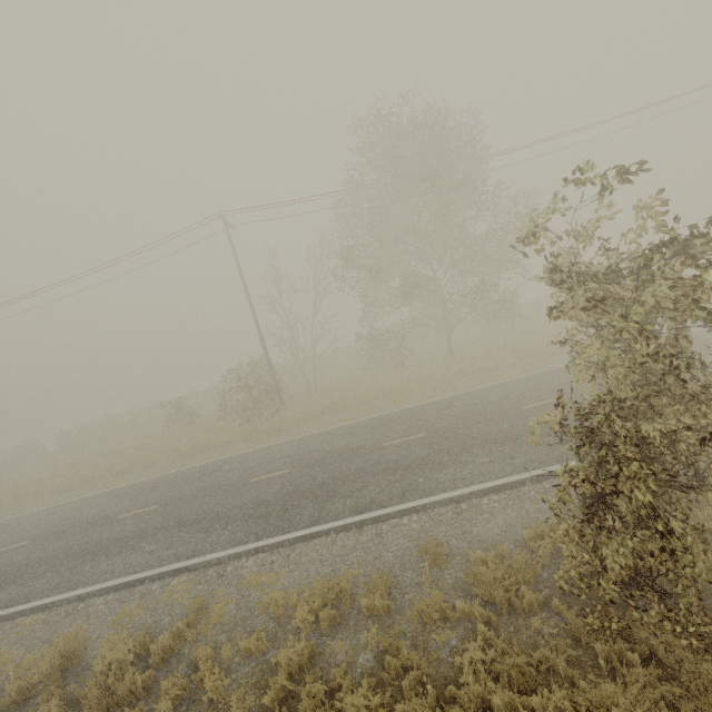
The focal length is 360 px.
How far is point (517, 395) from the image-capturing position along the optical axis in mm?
13523

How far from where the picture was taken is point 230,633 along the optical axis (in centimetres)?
688

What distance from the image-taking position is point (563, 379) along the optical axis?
13781mm

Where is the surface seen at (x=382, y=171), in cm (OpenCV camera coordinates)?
(125, -880, 1702)

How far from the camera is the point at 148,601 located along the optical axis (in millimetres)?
8461

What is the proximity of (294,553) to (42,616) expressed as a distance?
21.8 feet

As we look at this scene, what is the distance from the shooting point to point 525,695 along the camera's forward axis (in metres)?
4.38

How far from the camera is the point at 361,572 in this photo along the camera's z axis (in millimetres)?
7422

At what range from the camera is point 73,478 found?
19.3 meters

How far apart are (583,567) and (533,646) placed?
150 cm

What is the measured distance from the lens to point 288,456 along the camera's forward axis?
1403 cm

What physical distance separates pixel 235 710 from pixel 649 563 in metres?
5.88

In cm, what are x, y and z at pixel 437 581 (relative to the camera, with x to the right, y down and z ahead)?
(154, 425, 671)

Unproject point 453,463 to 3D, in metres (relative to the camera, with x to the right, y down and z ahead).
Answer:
(2.78, 3.07, 10.18)

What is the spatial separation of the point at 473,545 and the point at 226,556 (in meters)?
6.12

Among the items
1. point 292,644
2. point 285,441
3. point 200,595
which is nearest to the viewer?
point 292,644

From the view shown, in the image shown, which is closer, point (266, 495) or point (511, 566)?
point (511, 566)

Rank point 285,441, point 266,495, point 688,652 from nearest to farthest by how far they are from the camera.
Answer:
point 688,652
point 266,495
point 285,441

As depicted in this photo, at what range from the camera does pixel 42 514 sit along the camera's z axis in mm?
15672

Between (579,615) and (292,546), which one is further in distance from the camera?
(292,546)

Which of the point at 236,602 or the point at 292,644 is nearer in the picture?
the point at 292,644

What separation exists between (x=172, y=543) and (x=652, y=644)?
35.6 feet
